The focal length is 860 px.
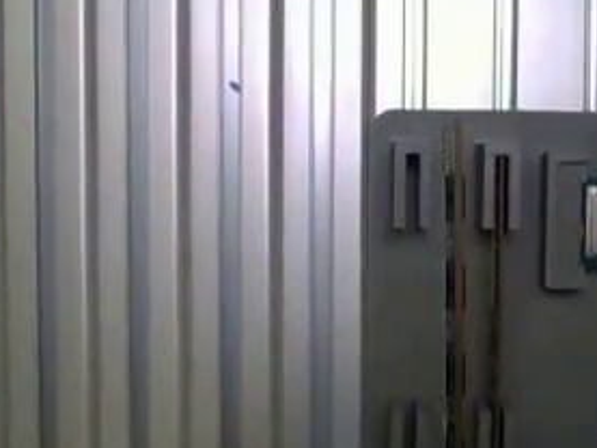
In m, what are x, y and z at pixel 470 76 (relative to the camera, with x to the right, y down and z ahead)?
(0.074, -0.063, 0.360)

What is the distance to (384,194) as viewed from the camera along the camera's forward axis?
0.356m

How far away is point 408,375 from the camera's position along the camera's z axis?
36.0cm

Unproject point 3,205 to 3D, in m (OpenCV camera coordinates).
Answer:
(-0.126, -0.008, 0.380)

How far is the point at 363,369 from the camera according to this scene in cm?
36.7

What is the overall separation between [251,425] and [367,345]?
63mm

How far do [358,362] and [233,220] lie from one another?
0.082 metres

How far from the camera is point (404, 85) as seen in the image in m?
0.362

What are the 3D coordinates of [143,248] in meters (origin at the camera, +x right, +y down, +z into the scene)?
(-0.066, 0.011, 0.376)

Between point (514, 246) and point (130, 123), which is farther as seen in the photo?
point (130, 123)

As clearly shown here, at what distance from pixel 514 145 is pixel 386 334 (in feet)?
0.316

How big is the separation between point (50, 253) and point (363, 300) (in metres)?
0.136

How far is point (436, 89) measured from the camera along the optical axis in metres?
0.361

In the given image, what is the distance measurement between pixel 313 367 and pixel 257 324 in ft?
0.101

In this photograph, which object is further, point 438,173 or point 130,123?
point 130,123

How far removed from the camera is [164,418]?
14.88 inches

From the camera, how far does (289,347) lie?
0.372m

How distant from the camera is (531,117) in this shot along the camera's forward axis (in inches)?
13.85

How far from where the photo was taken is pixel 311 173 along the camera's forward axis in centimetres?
36.8

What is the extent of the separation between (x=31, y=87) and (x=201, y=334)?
12.8 centimetres
